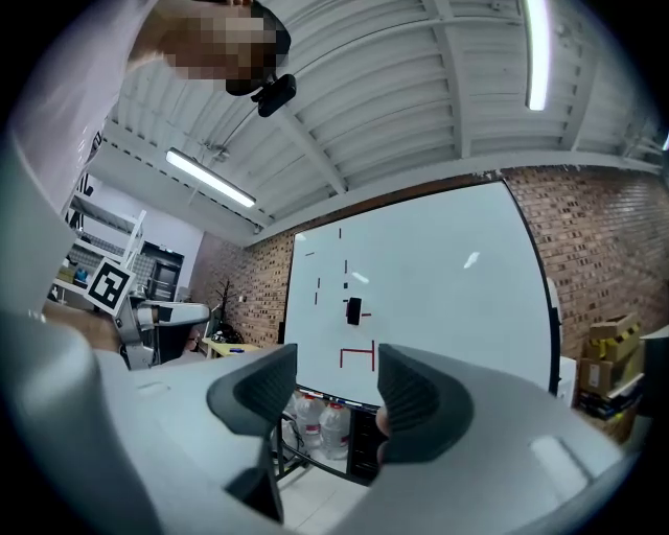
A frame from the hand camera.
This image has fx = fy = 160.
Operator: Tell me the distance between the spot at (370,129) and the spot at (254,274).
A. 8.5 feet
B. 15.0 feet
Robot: A
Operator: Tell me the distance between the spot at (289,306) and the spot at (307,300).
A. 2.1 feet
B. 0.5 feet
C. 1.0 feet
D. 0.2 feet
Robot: B
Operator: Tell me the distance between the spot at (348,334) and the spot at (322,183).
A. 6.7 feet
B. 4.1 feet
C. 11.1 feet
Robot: A
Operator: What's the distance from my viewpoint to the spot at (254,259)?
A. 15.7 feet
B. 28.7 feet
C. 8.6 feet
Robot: C
